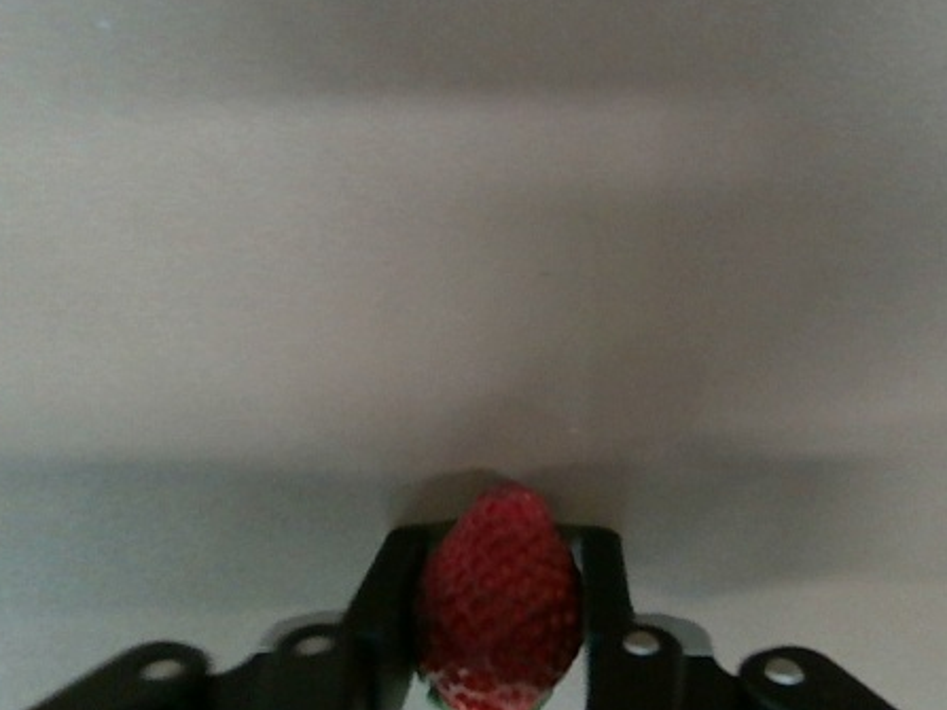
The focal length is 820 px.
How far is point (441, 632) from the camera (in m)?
0.132
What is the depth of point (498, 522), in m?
0.137
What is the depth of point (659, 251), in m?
0.125
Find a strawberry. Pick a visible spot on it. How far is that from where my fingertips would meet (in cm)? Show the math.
Where the fingertips would meet: at (499, 578), depth: about 16.4 cm
Strawberry: at (498, 588), depth: about 13.2 cm
Ahead = object depth - fingertip depth = 13.2 - 16.4 = -3.2 cm
Right of the fingertips: about 0.2 cm
Down from the fingertips: about -1.1 cm
Straight-line distance = sqrt(ahead^2 + right^2 + down^2) = sqrt((-3.2)^2 + 0.2^2 + (-1.1)^2) = 3.4 cm
